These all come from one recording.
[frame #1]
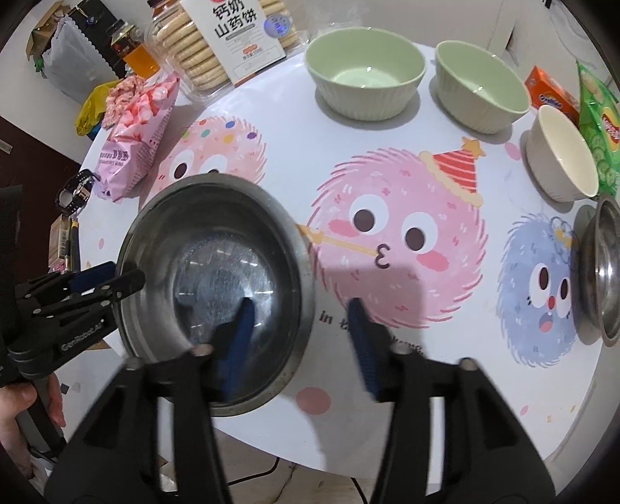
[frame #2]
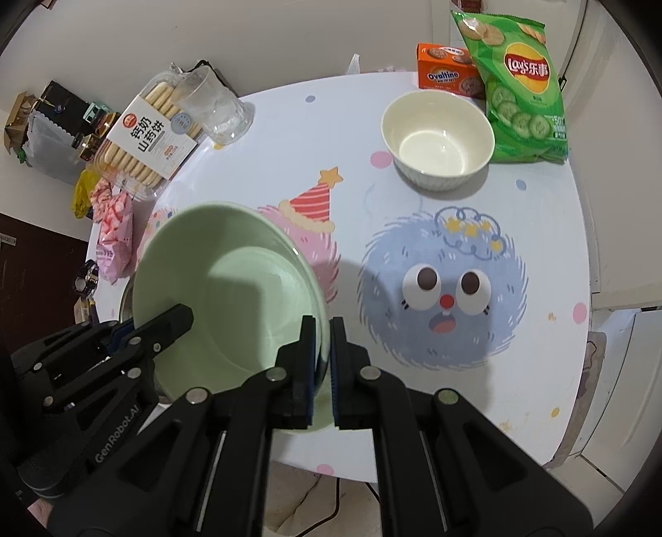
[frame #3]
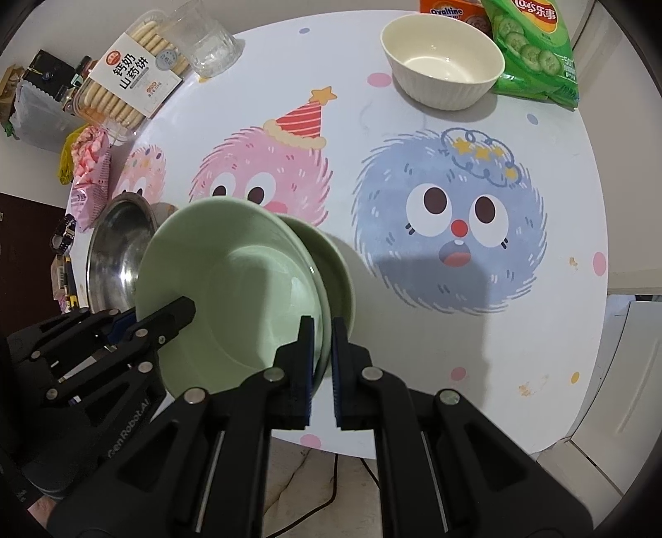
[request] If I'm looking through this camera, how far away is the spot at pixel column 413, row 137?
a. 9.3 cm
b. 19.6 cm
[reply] b
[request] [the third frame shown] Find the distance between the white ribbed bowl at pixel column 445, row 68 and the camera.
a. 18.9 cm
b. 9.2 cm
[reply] a
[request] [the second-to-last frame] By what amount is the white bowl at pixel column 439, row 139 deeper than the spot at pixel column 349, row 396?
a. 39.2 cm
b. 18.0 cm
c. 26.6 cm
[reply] b
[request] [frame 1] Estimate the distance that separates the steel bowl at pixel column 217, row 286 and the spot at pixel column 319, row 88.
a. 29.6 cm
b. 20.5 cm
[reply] b
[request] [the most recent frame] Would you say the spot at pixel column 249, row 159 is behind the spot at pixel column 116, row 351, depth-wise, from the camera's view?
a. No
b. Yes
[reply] b
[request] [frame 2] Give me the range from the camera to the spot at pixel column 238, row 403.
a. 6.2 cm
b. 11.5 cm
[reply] a
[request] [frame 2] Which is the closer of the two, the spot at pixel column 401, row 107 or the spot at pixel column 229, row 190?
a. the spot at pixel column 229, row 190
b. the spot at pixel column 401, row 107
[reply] b
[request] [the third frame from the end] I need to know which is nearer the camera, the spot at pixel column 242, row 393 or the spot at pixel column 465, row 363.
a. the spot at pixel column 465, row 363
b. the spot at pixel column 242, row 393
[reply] a
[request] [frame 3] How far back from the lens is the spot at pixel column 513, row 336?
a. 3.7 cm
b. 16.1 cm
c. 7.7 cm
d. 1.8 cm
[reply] b
